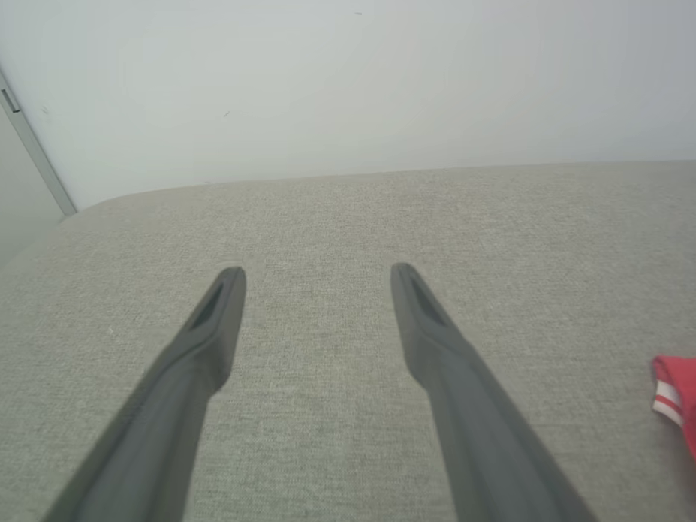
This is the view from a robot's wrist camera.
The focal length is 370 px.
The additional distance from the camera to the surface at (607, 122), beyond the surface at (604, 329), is 33.6 centimetres.
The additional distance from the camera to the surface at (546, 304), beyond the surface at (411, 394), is 4.0 centimetres.
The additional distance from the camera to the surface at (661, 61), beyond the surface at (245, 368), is 28.4 centimetres.
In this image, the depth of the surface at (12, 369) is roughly 23.0 centimetres.
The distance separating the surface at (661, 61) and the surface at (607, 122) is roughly 9.8 centimetres.
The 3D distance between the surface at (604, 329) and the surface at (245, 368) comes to 21.0 centimetres.
